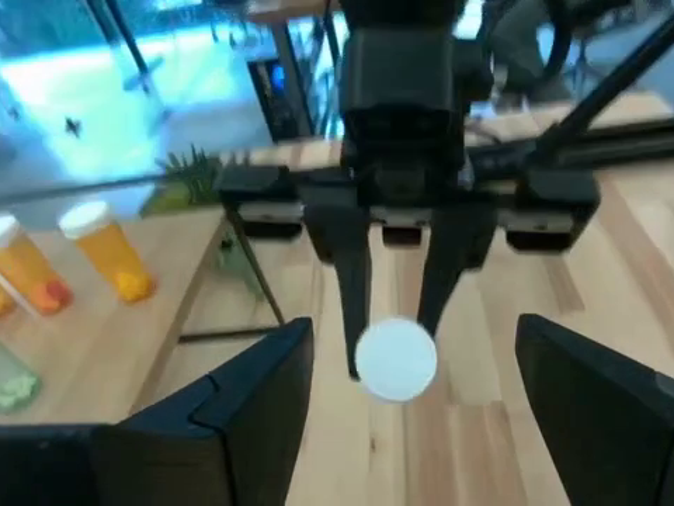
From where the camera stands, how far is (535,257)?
0.443 meters

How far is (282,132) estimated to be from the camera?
257.8 cm

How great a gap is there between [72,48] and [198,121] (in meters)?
2.085

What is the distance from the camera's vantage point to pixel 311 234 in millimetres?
229

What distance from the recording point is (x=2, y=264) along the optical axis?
0.269m

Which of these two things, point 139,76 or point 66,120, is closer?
point 66,120

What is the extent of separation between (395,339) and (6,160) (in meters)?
3.865

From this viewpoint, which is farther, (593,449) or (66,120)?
(66,120)

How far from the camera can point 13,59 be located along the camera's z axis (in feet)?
14.102

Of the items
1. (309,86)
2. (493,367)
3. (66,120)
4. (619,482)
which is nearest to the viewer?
(619,482)

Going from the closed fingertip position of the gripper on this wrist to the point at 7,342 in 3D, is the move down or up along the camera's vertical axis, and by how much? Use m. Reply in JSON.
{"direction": "down", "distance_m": 0.033}

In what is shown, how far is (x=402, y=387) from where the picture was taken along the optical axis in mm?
147

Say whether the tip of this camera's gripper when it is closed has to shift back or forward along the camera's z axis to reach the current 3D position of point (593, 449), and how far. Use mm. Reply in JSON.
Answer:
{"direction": "back", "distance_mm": 36}

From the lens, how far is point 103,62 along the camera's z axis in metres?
4.407

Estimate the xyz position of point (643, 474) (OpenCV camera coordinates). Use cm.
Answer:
(4.3, 3.1, 6.0)

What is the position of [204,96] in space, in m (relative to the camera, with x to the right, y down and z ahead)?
(-0.975, -1.158, 3.450)

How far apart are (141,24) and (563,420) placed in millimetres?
4813

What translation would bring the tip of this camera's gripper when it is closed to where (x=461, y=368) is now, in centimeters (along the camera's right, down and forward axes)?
(8.4, 7.6, 26.0)

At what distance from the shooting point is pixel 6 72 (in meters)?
4.438

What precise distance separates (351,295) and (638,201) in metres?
0.428

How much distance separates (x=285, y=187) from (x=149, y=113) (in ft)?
11.684

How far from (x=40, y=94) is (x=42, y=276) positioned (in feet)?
15.992

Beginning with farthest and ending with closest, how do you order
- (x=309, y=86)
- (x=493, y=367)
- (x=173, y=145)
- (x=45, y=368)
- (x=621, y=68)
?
(x=173, y=145) > (x=309, y=86) > (x=621, y=68) > (x=493, y=367) > (x=45, y=368)

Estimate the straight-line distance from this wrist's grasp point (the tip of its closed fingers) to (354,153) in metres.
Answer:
0.135

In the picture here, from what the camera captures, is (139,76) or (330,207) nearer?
(330,207)

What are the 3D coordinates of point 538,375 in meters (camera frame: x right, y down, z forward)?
(0.042, 0.026, 0.091)

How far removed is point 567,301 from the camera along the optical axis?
1.297 feet
